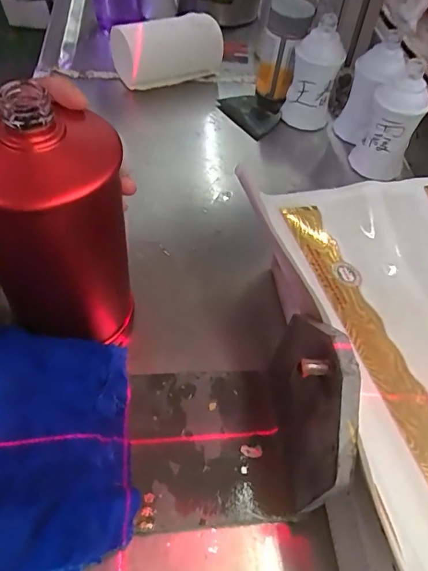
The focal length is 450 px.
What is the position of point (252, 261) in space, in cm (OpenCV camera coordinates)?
(3.6, -2.2, 42.4)

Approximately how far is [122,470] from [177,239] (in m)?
0.217

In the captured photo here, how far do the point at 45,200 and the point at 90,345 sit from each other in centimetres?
12.2

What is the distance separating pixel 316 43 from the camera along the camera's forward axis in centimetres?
50.3

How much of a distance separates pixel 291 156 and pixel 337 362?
1.221ft

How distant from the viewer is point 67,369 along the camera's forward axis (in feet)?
0.966

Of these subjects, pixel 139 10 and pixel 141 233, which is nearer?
pixel 141 233

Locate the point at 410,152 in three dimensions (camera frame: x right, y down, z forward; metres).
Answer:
(0.254, -0.171, 0.585)

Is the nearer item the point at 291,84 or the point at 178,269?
the point at 178,269

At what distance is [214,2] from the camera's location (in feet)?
2.144

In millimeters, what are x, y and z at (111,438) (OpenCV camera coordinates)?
(-65, 98, 291)

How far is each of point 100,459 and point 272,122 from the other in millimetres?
441

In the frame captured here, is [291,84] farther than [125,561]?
Yes

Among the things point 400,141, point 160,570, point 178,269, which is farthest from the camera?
point 400,141

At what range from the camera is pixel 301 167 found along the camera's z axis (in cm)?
53.1

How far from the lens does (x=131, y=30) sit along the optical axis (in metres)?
0.530

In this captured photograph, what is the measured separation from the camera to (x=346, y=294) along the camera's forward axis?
33.2 centimetres

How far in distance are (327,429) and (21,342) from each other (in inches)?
7.78

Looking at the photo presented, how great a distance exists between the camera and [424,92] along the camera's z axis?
442 millimetres

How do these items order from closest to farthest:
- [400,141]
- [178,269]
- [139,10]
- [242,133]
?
[178,269], [400,141], [242,133], [139,10]

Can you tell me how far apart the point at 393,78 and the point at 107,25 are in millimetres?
414

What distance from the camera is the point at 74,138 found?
0.793ft

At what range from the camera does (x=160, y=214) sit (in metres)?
0.443
